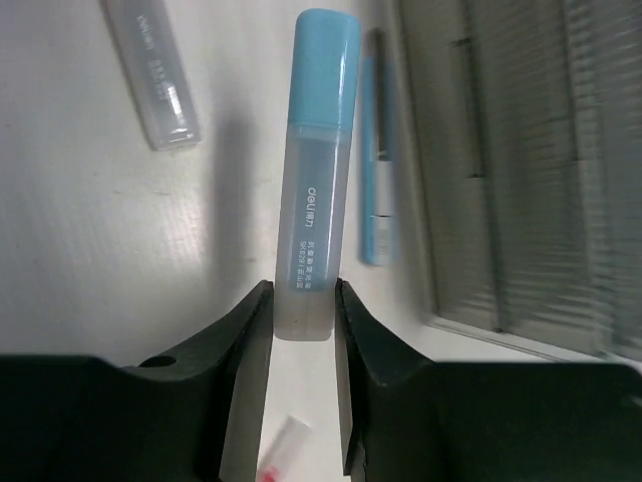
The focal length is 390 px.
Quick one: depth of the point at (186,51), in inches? about 7.5 in
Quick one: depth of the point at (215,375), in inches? about 2.6 in
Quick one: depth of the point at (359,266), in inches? about 9.2 in
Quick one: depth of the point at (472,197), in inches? about 8.2 in
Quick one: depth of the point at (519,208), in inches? about 7.3 in
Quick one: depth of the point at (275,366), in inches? about 8.4 in
